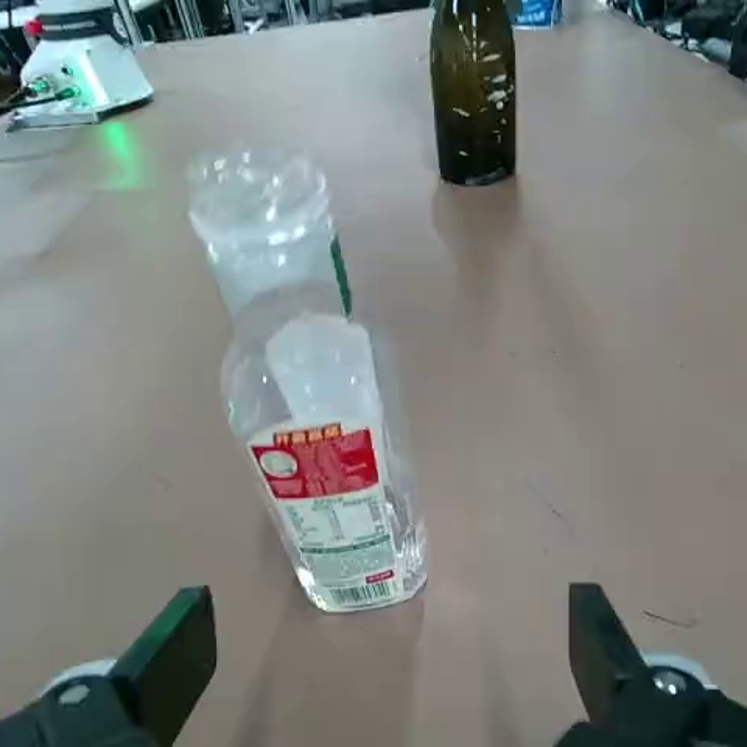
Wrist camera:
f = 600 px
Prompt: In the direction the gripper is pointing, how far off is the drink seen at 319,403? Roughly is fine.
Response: 0.05 m

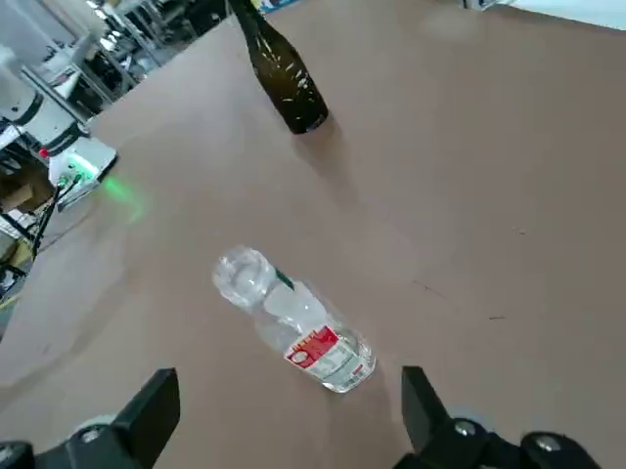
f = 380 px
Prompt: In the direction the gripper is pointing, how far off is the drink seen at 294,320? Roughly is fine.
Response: 0.14 m

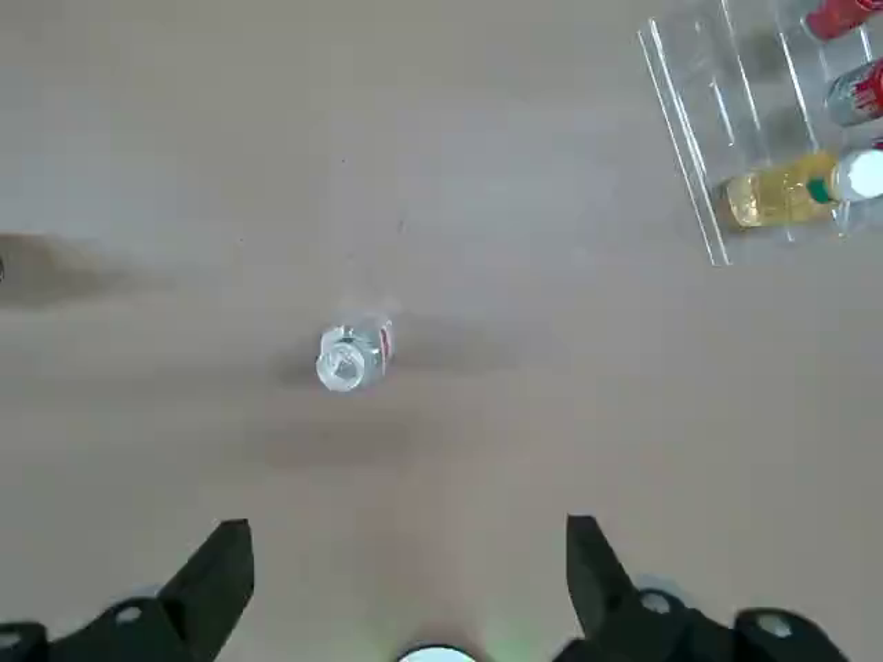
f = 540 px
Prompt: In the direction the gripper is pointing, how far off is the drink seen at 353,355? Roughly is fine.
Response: 0.31 m

